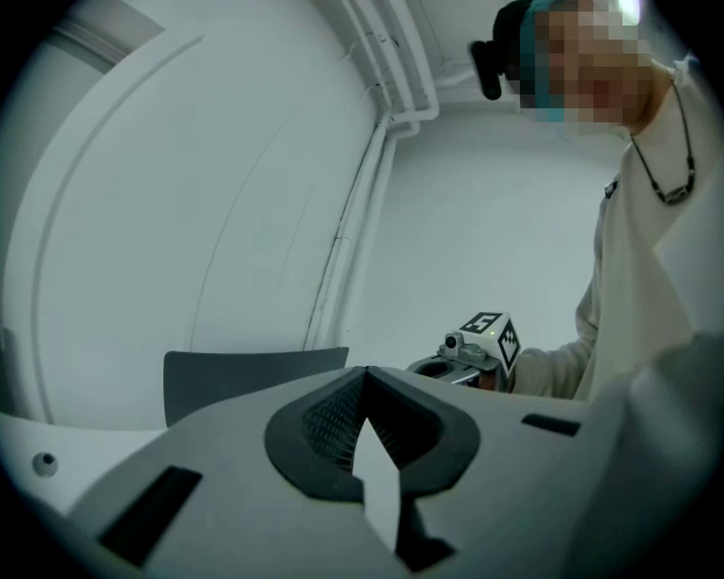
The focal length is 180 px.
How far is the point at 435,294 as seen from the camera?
2.900 ft

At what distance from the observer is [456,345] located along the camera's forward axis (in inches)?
8.78

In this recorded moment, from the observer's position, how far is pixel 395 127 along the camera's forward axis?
1126 mm

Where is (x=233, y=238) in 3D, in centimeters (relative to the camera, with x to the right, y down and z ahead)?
(-40.9, -16.1, 47.7)

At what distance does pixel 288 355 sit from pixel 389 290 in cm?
61.9

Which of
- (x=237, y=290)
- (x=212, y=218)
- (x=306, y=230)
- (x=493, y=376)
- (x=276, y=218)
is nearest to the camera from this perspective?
(x=493, y=376)

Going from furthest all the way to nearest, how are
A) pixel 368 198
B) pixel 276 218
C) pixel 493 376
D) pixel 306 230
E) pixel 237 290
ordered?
1. pixel 368 198
2. pixel 306 230
3. pixel 276 218
4. pixel 237 290
5. pixel 493 376

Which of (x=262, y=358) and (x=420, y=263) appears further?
(x=420, y=263)

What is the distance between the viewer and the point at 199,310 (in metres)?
0.417

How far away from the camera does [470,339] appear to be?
0.697ft

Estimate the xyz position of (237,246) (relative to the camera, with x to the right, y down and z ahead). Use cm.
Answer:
(-40.4, -13.8, 49.3)

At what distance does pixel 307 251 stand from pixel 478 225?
0.949 m

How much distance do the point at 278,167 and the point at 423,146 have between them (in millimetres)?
1249

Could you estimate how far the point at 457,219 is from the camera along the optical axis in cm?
92.7

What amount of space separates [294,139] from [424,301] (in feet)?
3.209

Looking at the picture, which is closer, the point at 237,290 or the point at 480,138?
the point at 237,290

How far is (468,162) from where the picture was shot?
980 millimetres

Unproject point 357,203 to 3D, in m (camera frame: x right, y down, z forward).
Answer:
(-0.027, -0.483, 0.921)

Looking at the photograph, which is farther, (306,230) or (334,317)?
(334,317)

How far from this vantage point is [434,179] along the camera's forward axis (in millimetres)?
1043

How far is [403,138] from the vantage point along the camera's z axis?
1.171 m

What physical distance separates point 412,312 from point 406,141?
4.770 feet

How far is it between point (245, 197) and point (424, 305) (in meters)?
0.913
